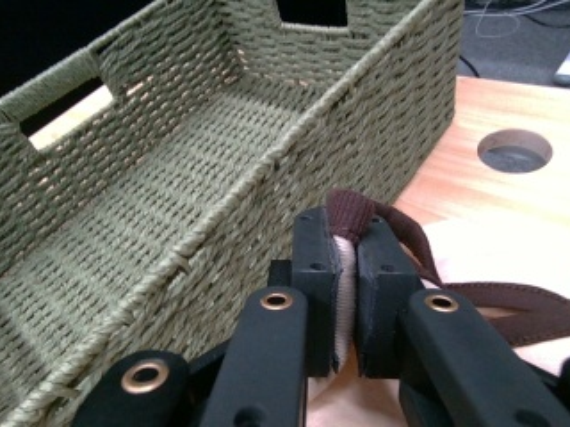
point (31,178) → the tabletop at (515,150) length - 38.9cm
